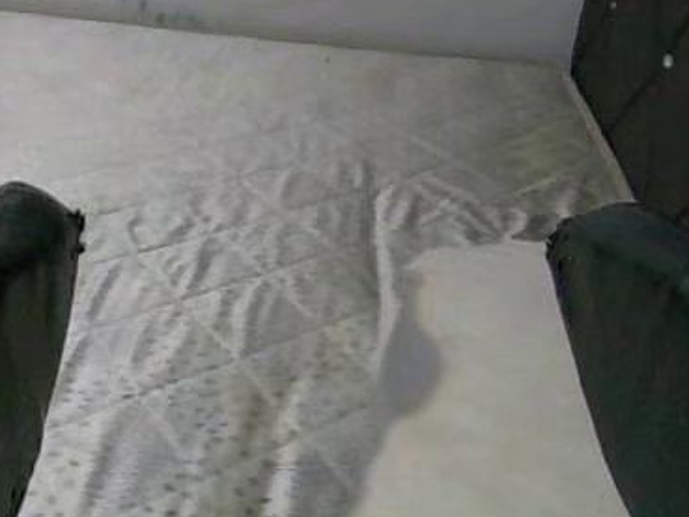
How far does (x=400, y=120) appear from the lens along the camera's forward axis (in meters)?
1.143

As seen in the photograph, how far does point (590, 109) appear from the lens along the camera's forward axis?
4.004ft

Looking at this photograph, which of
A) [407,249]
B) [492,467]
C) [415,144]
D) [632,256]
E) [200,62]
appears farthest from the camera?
[200,62]

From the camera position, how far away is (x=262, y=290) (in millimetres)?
779

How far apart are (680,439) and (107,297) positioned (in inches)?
27.90

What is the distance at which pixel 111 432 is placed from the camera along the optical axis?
0.605m

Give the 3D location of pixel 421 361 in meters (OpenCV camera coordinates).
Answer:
(0.051, 0.070, 0.542)

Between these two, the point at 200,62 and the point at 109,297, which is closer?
the point at 109,297

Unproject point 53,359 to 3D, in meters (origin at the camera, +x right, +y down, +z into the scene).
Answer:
(-0.036, 0.012, 0.092)

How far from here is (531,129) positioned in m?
1.151

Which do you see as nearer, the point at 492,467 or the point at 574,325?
the point at 574,325

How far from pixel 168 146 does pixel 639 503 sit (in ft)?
3.202

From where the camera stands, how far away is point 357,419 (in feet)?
2.150

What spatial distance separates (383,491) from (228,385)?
0.240 metres

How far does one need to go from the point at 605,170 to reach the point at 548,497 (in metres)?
0.738

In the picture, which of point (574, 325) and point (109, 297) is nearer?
point (574, 325)

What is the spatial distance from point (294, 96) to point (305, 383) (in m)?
0.631

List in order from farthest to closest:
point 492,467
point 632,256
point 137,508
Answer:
point 137,508
point 492,467
point 632,256

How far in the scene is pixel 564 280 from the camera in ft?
0.351

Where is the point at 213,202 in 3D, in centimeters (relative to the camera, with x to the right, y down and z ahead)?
(-15.7, -6.7, 90.3)

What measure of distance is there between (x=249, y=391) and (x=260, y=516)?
123 millimetres

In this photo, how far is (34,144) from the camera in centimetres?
98.0

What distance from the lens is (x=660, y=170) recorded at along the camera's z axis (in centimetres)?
93.4
